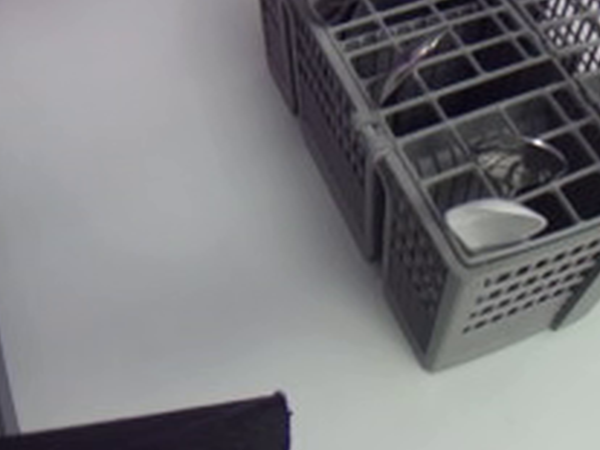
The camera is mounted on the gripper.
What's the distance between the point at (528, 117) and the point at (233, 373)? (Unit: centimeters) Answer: Roughly 17.4 cm in a straight line.
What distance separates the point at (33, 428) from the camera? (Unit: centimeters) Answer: Depth: 29.4 cm.
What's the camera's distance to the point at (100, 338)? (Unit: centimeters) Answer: Depth: 31.3 cm.
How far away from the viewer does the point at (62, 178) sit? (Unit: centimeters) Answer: 36.1 cm or so.
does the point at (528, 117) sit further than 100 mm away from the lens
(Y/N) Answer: Y
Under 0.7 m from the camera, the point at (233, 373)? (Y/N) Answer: Y
